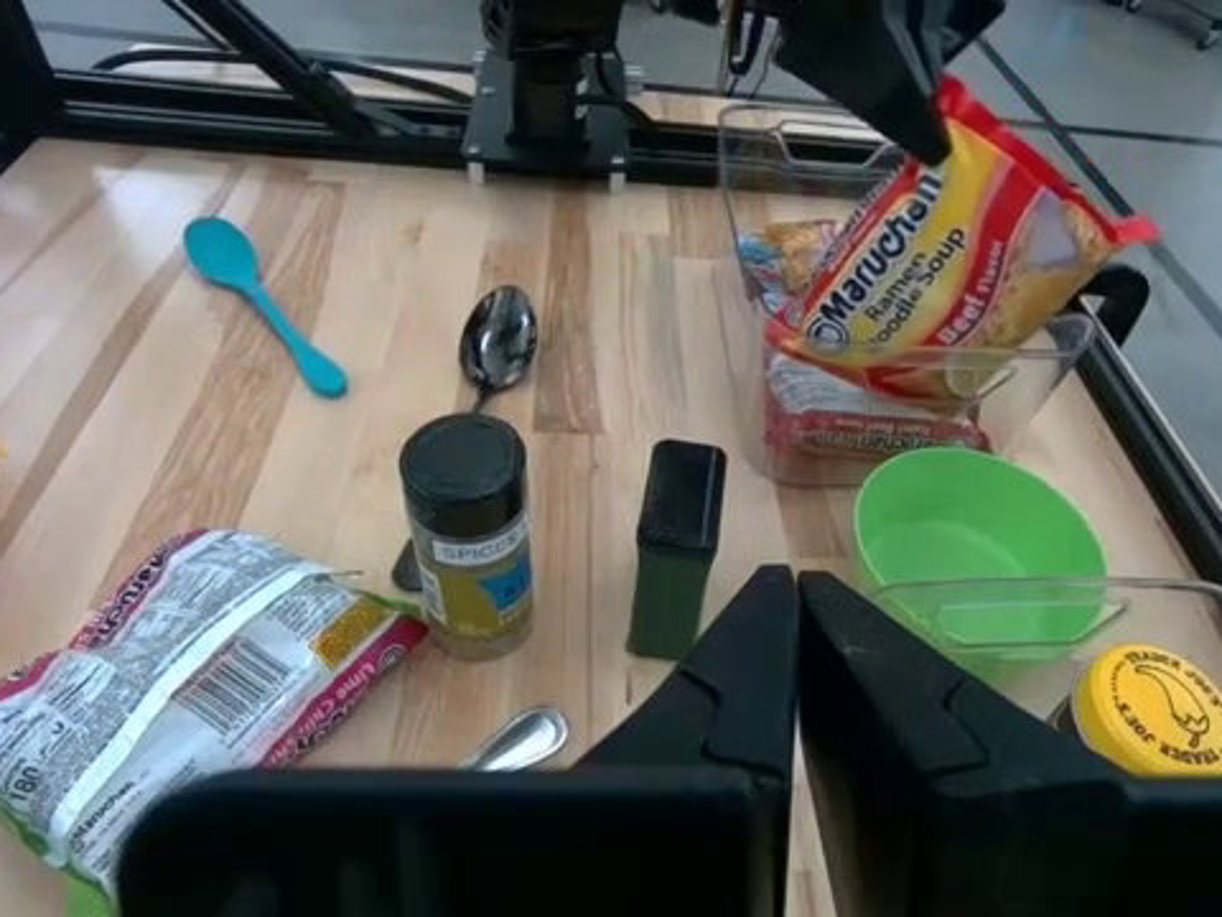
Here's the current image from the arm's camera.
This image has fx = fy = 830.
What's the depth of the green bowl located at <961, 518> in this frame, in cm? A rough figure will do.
44 cm.
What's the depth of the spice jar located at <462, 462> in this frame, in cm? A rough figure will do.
29 cm.
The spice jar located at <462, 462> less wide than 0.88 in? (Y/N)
N.
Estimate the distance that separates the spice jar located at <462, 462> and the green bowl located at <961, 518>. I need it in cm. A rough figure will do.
26 cm.
